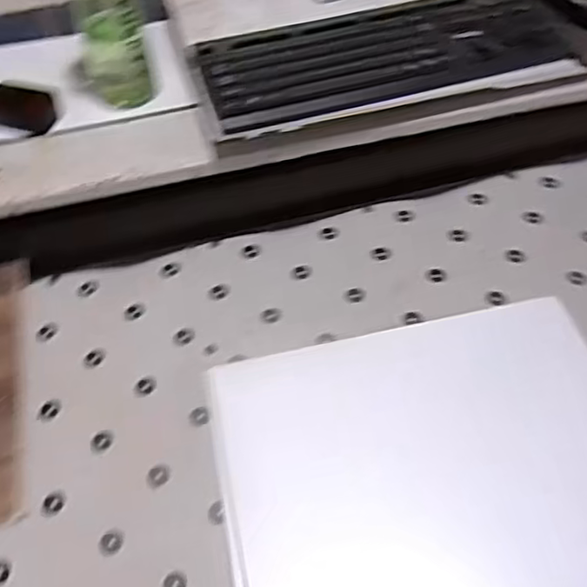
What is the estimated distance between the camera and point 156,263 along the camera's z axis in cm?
77.0

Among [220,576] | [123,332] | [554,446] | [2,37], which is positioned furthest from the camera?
[2,37]

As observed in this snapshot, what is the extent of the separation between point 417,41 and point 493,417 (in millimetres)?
436

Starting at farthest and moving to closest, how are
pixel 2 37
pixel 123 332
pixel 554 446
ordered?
1. pixel 2 37
2. pixel 123 332
3. pixel 554 446

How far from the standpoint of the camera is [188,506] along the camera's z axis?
1.974ft

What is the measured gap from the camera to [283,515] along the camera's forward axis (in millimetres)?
597

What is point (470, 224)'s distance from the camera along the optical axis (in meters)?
0.790

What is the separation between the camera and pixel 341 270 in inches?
29.72

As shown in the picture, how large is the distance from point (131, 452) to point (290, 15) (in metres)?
0.564

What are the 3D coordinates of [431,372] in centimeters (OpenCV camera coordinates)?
(13.9, 7.9, 65.8)

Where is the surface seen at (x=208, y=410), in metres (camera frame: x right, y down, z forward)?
(-0.086, 0.118, 0.650)

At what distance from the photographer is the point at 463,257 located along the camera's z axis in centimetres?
76.2

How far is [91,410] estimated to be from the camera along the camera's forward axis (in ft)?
2.171

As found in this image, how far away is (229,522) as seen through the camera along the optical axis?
578 millimetres

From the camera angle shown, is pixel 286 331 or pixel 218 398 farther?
pixel 286 331

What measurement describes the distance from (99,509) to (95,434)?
7.5 cm

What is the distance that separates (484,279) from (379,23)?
1.072ft

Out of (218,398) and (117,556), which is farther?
(218,398)

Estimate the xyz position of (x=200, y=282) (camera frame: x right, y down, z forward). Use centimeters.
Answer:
(-10.9, -1.3, 75.0)

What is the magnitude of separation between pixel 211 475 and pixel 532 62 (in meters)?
0.596

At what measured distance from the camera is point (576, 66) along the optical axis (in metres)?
0.770

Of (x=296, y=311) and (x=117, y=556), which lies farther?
(x=296, y=311)

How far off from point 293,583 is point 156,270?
376 millimetres
